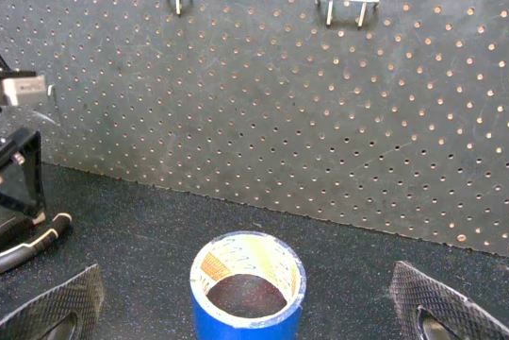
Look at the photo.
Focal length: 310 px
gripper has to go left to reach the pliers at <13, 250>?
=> yep
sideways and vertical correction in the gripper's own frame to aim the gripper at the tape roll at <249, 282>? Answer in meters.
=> Move 0.002 m to the left and 0.155 m down.
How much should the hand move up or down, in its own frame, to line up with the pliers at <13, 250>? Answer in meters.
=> The up/down move of the end effector in its own frame that lines it up with the pliers at <13, 250> is 0.126 m down.
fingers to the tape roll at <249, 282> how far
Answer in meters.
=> 0.205 m from the fingertips.
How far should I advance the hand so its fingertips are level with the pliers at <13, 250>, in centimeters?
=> 14.0 cm ahead.
